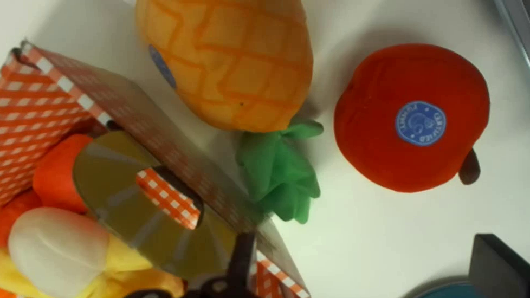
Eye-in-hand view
Question: Would the claim 'the banana sits to the left of the orange plush pineapple from the camera's view' be accurate? Answer in JSON.
Answer: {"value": "yes"}

Question: Suppose the banana got nudged directly toward the red plush fruit located at (412, 118). Would it move to the left or right in the image? Answer in JSON.
Answer: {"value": "right"}

Question: If the red plush fruit located at (412, 118) tows the orange plush pineapple behind it, which way is the pair heading in the image, left or right? Answer in JSON.
Answer: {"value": "right"}

